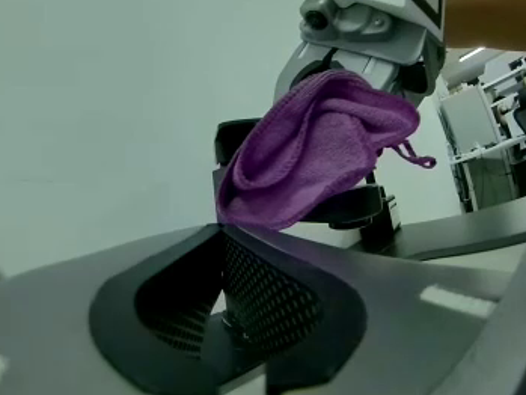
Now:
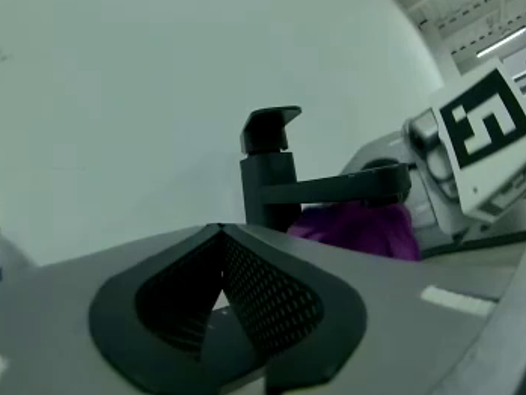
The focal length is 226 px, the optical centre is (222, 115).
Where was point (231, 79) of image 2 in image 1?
[204, 88]
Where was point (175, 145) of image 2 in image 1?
[144, 156]
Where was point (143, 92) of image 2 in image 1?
[113, 103]
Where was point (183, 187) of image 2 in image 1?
[151, 199]
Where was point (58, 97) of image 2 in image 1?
[26, 108]
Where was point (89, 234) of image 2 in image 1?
[57, 246]
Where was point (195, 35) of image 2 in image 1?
[168, 44]
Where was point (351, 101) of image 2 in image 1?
hidden
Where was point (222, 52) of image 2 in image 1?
[195, 61]
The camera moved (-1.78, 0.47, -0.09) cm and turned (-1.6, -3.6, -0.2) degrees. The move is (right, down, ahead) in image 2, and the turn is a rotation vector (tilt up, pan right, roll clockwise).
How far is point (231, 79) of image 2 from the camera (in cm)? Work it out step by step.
Match in image 1: (204, 88)
Lens distortion: small
Corrected for the turn = (204, 88) rotated by (1.6, 3.6, 0.2) degrees = (218, 82)
Disparity in x = 218 - 231 = -13 px
Pixels from centre = 218 - 222 = -4 px
Depth = (focal length · move right - pixels from centre · move ahead) / disparity = (226 · (-1.78) - (-4) · (-0.09)) / (-13) = (-402.28 - 0.36) / (-13) = -402.64 / (-13) = 31.0 cm
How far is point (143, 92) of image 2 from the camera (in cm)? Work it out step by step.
Match in image 1: (113, 103)
Lens distortion: too large to triangulate
Depth by eye ≈ 24.3 cm
